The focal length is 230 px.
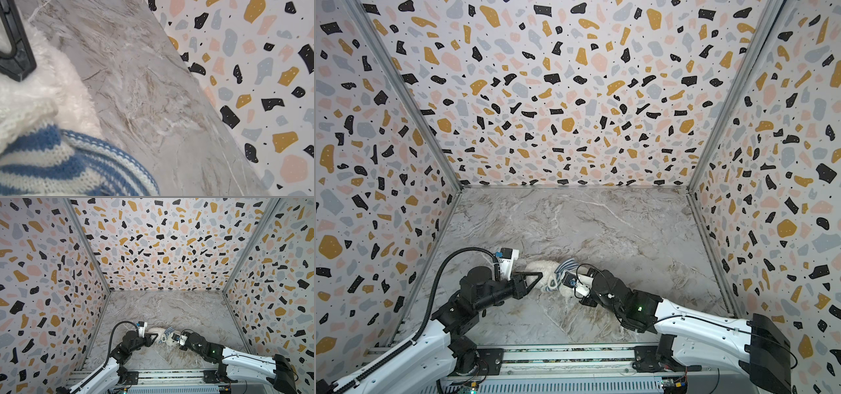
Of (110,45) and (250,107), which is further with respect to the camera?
(250,107)

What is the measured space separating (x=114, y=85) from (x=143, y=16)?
0.316 meters

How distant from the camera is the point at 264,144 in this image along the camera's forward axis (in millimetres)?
628

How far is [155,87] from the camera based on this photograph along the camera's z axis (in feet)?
1.723

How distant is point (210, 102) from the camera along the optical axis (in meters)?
0.693

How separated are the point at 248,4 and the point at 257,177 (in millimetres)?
378

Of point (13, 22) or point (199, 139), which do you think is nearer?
point (13, 22)

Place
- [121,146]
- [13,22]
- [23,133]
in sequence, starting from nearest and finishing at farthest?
[23,133]
[13,22]
[121,146]

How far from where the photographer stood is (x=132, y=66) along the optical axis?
512mm

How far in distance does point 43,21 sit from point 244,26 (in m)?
0.466

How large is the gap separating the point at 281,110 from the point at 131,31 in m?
0.386

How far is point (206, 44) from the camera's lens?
2.296 ft

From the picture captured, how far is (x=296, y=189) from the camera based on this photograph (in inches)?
23.28

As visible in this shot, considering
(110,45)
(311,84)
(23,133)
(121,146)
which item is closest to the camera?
(23,133)

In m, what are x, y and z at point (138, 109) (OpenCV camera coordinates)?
(-0.038, 0.021, 0.443)

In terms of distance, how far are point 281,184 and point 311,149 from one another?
9.7 cm

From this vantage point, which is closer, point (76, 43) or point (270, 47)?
point (76, 43)

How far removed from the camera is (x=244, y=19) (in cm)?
64.5

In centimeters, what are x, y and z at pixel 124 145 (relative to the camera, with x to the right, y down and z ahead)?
(-5.2, 7.2, 36.6)

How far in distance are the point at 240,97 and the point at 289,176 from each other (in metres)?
0.205

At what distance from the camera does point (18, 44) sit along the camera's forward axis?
123 mm

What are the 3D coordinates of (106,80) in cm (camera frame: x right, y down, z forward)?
(-9.5, -3.0, 43.2)

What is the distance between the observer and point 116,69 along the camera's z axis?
471mm
